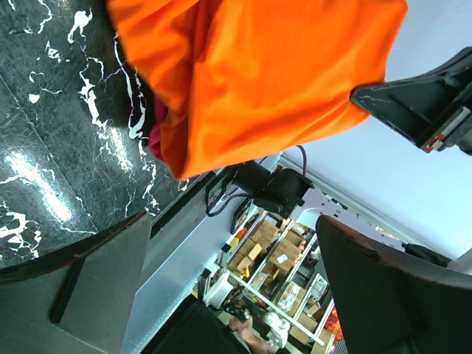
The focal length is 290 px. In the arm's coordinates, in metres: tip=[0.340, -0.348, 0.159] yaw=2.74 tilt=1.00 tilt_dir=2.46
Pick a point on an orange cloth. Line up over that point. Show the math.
Orange cloth: at (254, 77)
Going straight down, the gripper lands at: (53, 98)
Gap right in the picture ≈ 0.121 m
Gap up in the picture ≈ -0.034 m (measured parallel to the ground, though from here the point appears above the landing spot)
Picture right, in the arm's axes = (cos(yaw), sin(yaw)) = (cos(2.74), sin(2.74)) = (-0.920, 0.391)
Picture up, in the arm's axes = (-sin(yaw), cos(yaw)) = (-0.391, -0.920)
Move = gap right * picture right + gap up * picture up = 0.121 * (-0.920, 0.391) + (-0.034) * (-0.391, -0.920) = (-0.098, 0.079) m
Goal = tip + move = (0.340, -0.348) + (-0.098, 0.079) = (0.242, -0.269) m
Distance to move = sqrt((-0.098)^2 + 0.079^2) = 0.126 m
Lined up to begin with (within 0.02 m)? 0.126 >= 0.02, so no
